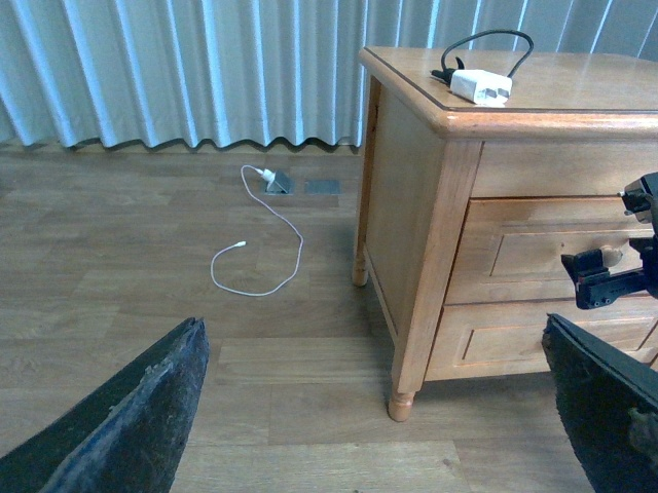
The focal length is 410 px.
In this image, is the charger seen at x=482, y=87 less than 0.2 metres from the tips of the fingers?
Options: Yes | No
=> No
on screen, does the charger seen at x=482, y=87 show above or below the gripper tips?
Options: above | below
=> above
